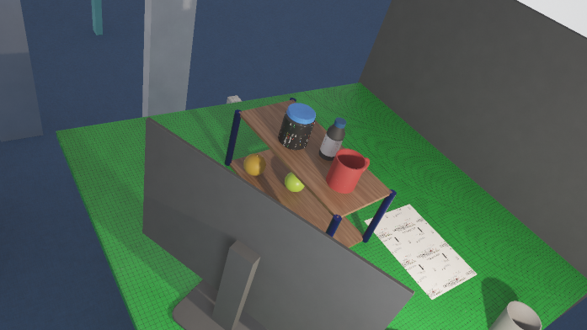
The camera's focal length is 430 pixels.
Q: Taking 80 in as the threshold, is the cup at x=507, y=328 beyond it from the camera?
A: no
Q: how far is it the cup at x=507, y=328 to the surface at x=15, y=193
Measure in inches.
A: 89.5 in
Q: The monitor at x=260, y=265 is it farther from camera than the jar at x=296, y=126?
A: no
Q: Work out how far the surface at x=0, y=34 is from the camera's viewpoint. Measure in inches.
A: 80.2 in
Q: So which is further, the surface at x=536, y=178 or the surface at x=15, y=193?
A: the surface at x=15, y=193
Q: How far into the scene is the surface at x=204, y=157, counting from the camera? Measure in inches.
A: 29.4 in
